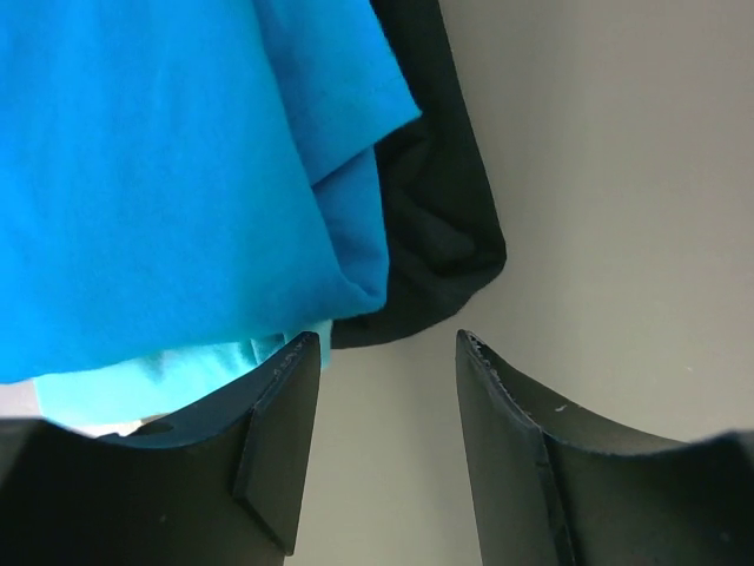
Give a pixel on a turquoise shirt, and its distance along the optical axis in centimetres. Not visible? Then just say n/a. (141, 389), 19.5 centimetres
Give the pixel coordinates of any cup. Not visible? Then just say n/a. n/a
Fingertips: closer than 10 centimetres to the black cloth near (442, 236)? Not visible? Then just say n/a. yes
